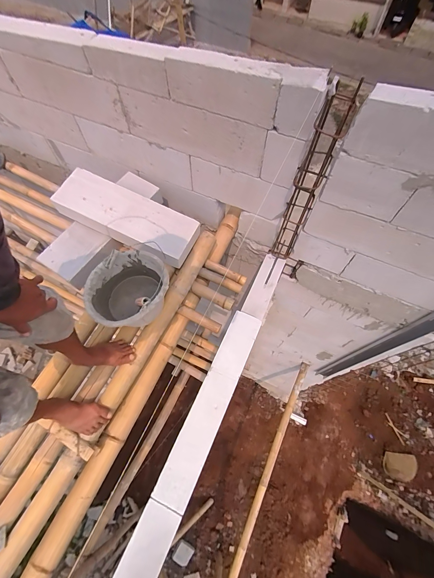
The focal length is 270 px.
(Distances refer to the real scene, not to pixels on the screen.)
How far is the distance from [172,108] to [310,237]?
762 millimetres

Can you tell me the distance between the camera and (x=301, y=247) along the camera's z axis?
4.266 ft

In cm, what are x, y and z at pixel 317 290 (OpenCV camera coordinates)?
(55.2, 0.7, 151.2)

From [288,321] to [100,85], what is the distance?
1717 millimetres

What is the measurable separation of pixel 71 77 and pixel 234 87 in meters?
0.725

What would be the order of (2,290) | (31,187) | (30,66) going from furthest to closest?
(31,187)
(30,66)
(2,290)

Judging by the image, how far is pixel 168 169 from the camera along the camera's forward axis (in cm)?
127.9

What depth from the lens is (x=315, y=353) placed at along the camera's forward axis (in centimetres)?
226.6

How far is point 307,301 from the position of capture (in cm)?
166.2

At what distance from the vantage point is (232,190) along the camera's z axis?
1202 millimetres

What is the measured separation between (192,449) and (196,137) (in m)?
1.089

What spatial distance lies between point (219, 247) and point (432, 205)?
0.897 m

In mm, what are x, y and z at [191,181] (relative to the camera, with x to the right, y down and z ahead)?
(-121, -502, 1274)

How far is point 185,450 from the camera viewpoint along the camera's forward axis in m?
0.785

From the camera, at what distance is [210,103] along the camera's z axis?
3.048 ft

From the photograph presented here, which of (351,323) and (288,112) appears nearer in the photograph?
(288,112)

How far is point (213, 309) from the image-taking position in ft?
8.054

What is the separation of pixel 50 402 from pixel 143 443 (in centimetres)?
173.4

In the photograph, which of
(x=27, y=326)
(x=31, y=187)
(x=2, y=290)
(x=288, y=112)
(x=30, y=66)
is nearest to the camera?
(x=2, y=290)

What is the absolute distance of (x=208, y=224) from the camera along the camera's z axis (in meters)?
1.456

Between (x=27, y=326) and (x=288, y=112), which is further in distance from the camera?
(x=288, y=112)

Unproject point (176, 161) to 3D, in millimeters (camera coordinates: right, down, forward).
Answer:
(-179, -568, 1216)

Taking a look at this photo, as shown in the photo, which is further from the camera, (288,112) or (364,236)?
(364,236)
